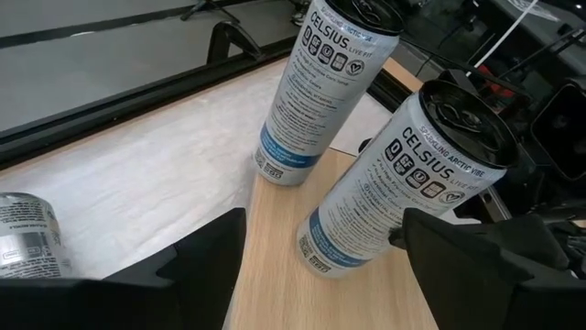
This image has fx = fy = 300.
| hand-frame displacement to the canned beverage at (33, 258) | Left by 6in; down by 2in; forward by 2in. |
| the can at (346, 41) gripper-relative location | Right by 1in; up by 3in; forward by 3in. |
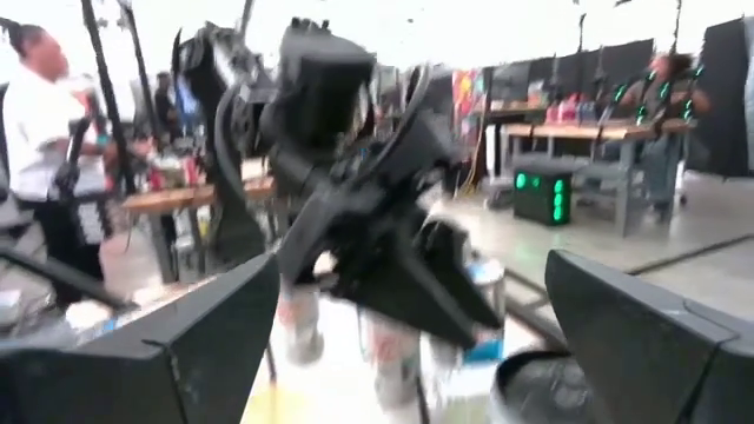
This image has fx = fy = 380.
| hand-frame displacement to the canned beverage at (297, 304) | Left by 4in; down by 9in; forward by 12in. |
